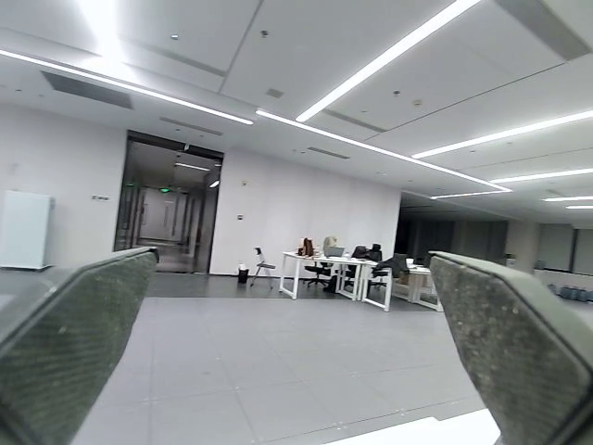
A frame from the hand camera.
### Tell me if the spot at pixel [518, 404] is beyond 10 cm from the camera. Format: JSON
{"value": false}

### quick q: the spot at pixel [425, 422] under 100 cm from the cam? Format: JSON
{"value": true}

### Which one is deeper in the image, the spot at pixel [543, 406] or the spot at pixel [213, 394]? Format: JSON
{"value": "spot at pixel [213, 394]"}

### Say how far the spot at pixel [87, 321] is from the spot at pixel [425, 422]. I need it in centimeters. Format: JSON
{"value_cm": 55.5}

